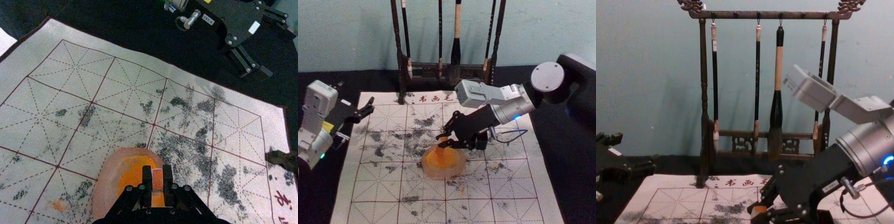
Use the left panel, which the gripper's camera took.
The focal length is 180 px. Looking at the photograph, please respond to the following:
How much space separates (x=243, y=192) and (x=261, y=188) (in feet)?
0.113

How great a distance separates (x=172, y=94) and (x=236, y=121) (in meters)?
0.125

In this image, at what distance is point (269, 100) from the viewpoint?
1.236 feet

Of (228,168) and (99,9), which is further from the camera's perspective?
(99,9)

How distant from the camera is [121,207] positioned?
12.0 centimetres

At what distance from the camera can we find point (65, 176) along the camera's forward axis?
0.702 ft

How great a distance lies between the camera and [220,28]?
24.3 centimetres

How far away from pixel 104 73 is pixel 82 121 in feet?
0.307

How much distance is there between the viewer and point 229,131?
310mm

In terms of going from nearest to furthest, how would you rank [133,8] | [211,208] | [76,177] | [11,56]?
[76,177] → [211,208] → [11,56] → [133,8]

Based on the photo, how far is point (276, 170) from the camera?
11.56 inches

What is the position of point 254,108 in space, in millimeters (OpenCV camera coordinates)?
(207, -7, 353)

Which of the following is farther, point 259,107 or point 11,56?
point 259,107

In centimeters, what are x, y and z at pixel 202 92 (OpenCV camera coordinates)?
(10.1, -3.5, 33.8)

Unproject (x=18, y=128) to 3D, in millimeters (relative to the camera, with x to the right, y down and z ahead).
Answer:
(-161, 20, 226)

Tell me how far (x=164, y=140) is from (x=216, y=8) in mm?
190

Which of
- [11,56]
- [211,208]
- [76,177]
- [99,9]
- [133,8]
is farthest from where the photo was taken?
[133,8]

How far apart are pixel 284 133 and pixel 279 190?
115 millimetres

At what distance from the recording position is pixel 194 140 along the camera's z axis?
0.283 metres

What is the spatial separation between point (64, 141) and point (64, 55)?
0.496 ft

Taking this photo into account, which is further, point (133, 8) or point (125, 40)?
point (133, 8)

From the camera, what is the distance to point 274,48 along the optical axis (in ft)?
1.617

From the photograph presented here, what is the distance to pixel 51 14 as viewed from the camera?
13.37 inches
